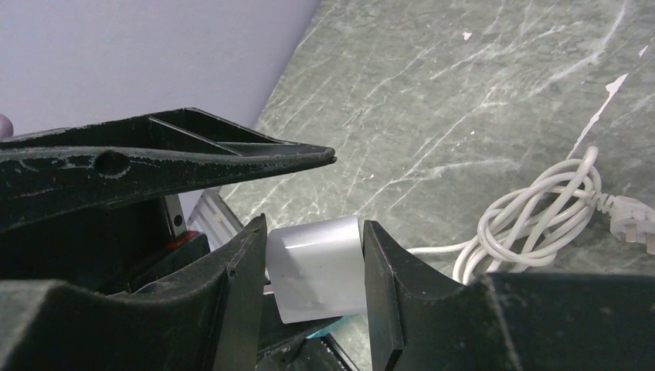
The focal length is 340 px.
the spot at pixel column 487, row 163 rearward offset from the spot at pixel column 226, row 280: 30.0 cm
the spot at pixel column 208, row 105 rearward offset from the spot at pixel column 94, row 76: 12.8 cm
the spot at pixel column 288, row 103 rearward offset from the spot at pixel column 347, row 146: 11.3 cm
